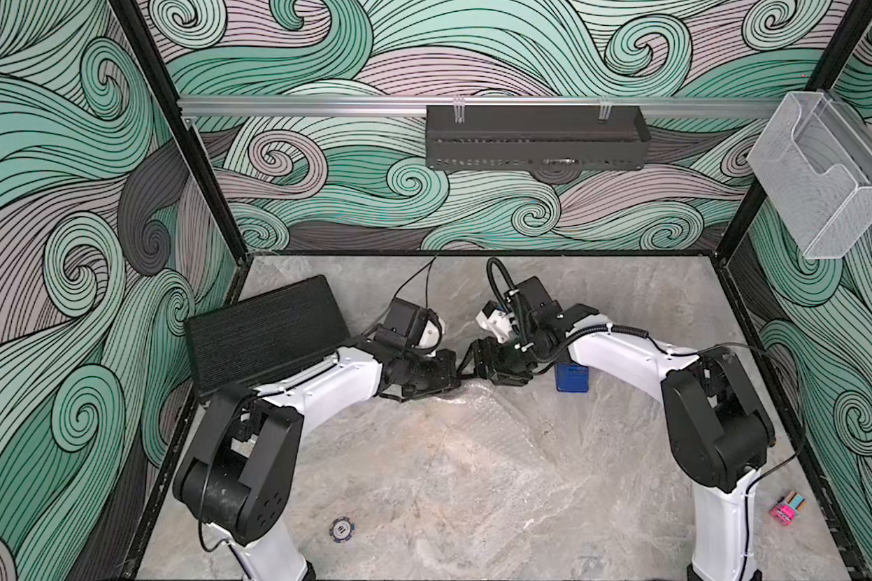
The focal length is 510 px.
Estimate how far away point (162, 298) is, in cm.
96.4
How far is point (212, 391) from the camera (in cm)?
93.0
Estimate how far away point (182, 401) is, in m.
1.02
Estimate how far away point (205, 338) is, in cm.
101.4
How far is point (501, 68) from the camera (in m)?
0.93
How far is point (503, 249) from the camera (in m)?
1.29
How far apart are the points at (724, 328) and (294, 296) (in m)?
0.93
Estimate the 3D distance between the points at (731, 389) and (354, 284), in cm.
84.3
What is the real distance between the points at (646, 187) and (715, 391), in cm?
67.1
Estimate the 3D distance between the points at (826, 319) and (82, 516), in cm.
129.2
